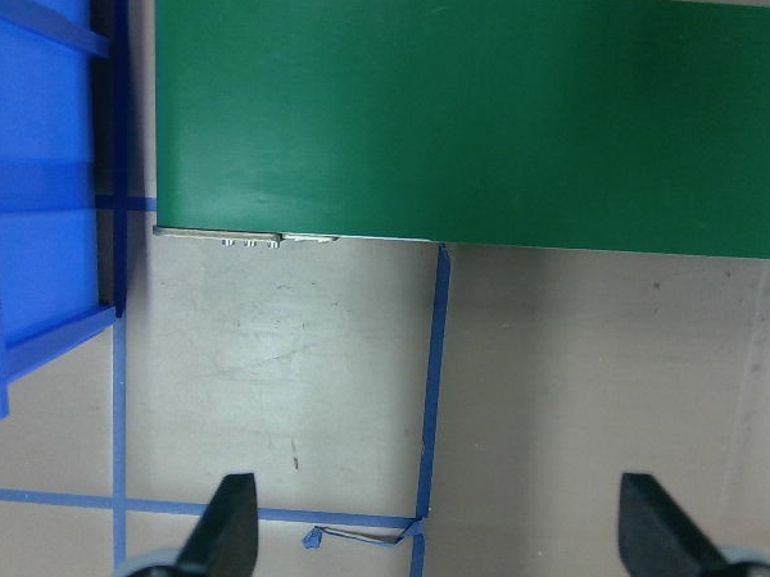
What translation, sideways and vertical only, points the jaws at the blue bin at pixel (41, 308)?
Needs 0.233 m left and 0.012 m up to point at the blue bin.
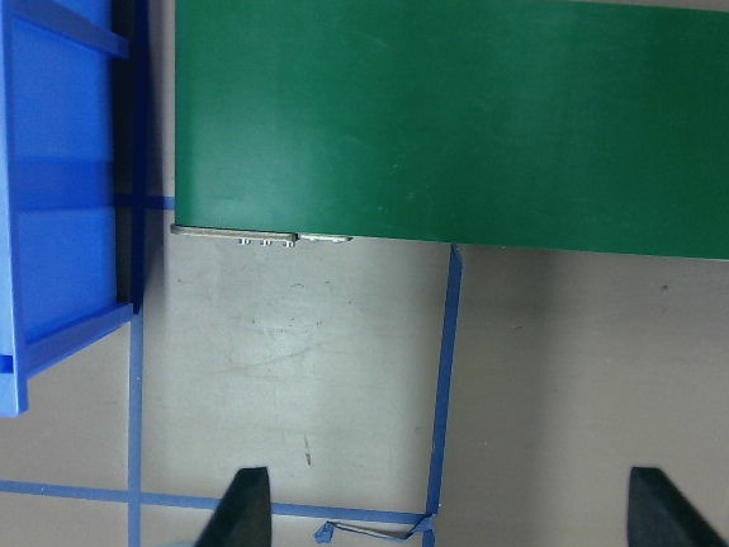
What translation, sideways and vertical only, points the jaws at the blue bin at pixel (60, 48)?
Needs 0.223 m left and 0.166 m up to point at the blue bin.
